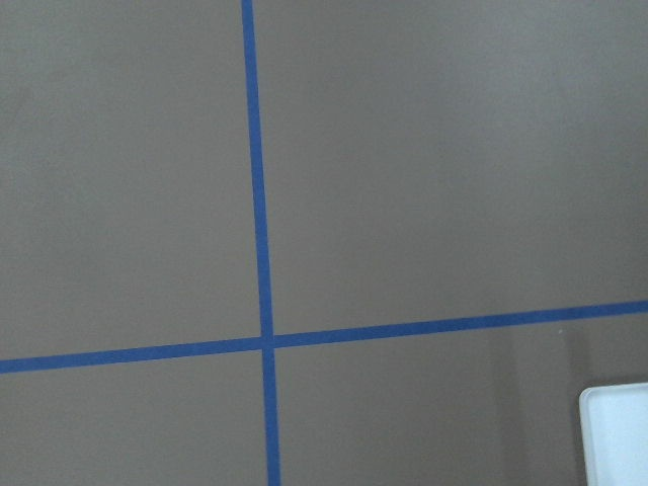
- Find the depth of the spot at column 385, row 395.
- I'd estimate 0.371 m.
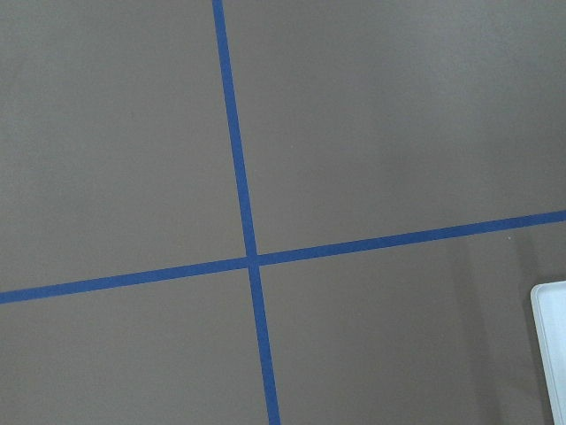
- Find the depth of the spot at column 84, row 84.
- I'd estimate 0.385 m.
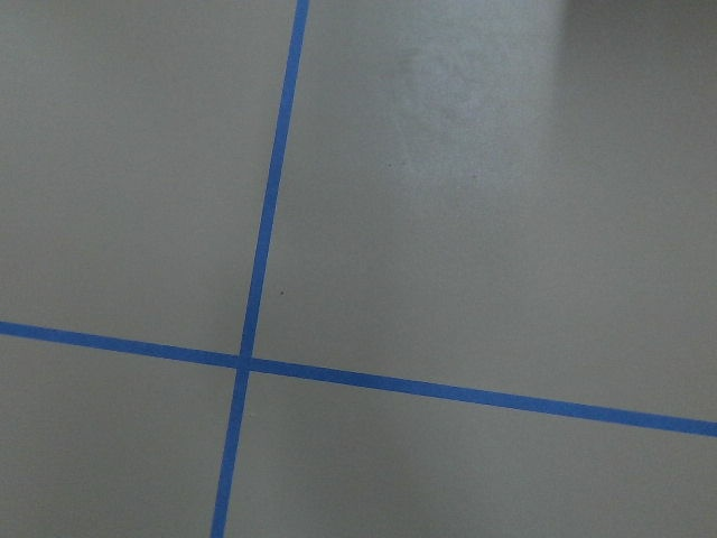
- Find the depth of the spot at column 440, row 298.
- I'd estimate 0.390 m.
